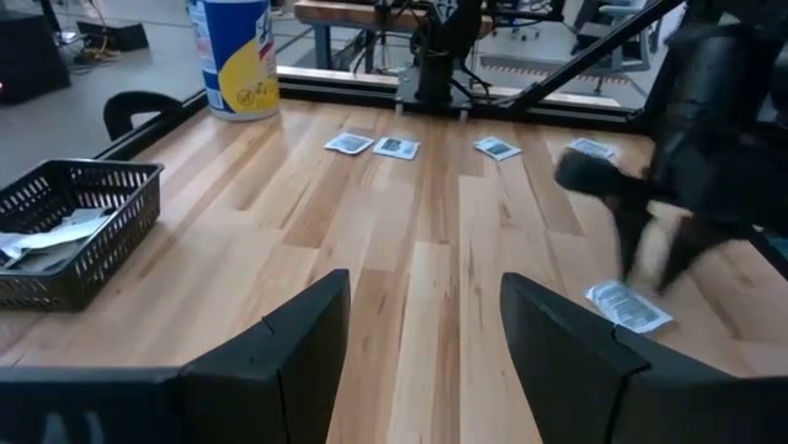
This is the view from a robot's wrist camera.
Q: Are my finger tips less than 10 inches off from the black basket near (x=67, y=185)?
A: no
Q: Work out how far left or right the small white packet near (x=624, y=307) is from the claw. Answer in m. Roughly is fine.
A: right: 0.19 meters
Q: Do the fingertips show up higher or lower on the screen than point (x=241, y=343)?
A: higher
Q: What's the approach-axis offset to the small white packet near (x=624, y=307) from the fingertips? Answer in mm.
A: 200 millimeters
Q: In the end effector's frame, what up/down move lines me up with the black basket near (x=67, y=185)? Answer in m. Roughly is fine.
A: down: 0.04 meters
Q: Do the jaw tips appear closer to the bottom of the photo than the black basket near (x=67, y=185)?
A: yes
